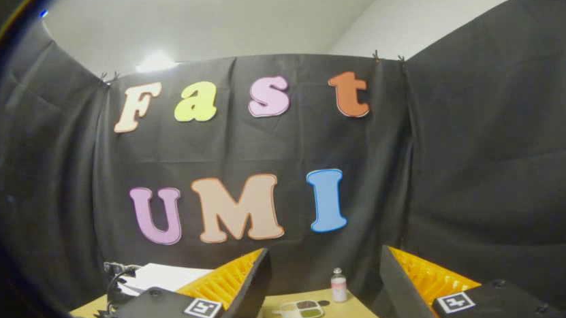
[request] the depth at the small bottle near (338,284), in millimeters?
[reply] Estimated at 722 mm.
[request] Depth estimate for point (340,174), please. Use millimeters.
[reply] 983 mm from the camera.
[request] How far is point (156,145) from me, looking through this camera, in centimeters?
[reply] It's 90.1 cm away.
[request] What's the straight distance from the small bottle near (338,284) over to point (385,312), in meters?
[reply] Best guess: 0.556 m.
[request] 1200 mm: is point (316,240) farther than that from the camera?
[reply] No
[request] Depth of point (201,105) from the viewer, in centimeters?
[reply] Somewhere near 99.9 cm.
